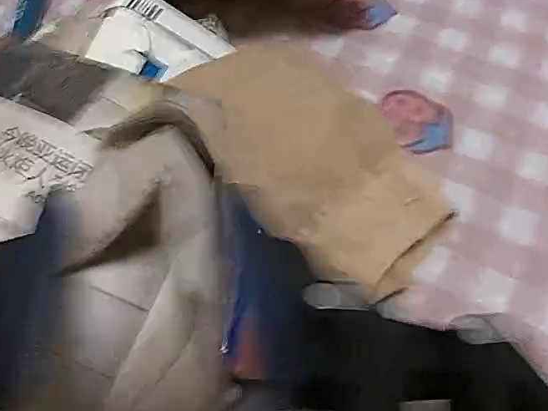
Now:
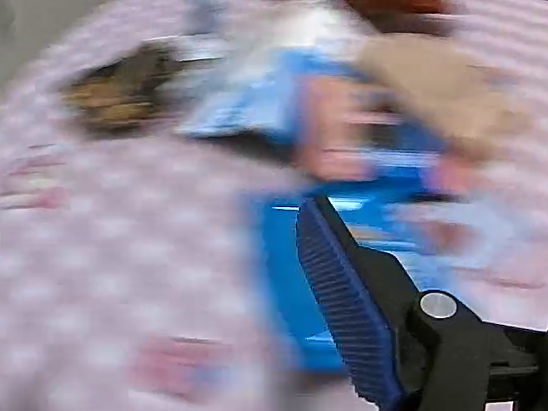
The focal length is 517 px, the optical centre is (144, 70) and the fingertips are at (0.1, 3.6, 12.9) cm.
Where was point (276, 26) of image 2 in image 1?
[60, 50]
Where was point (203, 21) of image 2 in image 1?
[25, 23]
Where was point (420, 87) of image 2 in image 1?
[269, 165]
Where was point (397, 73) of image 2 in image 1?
[227, 140]
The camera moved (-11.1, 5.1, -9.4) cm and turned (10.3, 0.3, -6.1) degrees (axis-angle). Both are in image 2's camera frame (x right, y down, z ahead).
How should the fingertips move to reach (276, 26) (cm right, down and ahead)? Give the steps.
Same point in image 1: (60, 50)
Lens distortion: small
Corrected for the turn = (60, 50) rotated by (-10.3, -0.3, 6.1) degrees = (54, 134)
Disparity in x = 54 - 276 = -222 px
Pixels from centre = 54 - 144 = -90 px
Depth = (focal length * move right - pixels from centre * move ahead) / disparity = (517 * (-11.1) - (-90) * (-9.4)) / (-222) = (-5738.7 - 846) / (-222) = -6584.7 / (-222) = 29.7 cm
Right of the camera ~ 7.8 cm
Down from the camera ~ -2.6 cm
From the fingertips = (right, down, depth) - fingertips = (7.8, -2.6, 29.7) - (0.1, 3.6, 12.9) = (7.7, -6.2, 16.8) cm
If I closed now, would that point be between the fingertips? no
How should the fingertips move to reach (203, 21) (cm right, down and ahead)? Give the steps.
Same point in image 1: (25, 23)
Lens distortion: small
Corrected for the turn = (25, 23) rotated by (-10.3, -0.3, 6.1) degrees = (23, 103)
Disparity in x = 23 - 203 = -180 px
Pixels from centre = 23 - 144 = -121 px
Depth = (focal length * move right - pixels from centre * move ahead) / disparity = (517 * (-11.1) - (-121) * (-9.4)) / (-180) = (-5738.7 - 1137.4) / (-180) = -6876.1 / (-180) = 38.2 cm
Right of the camera = (x - centre x) * depth / focal length = (203 - 144) * 38.2 / 517 = 4.4 cm
Down from the camera = (y - centre y) * depth / focal length = (21 - 70) * 38.2 / 517 = -3.6 cm
From the fingertips = (right, down, depth) - fingertips = (4.4, -3.6, 38.2) - (0.1, 3.6, 12.9) = (4.3, -7.2, 25.3) cm
If I closed now, would that point be between the fingertips? no
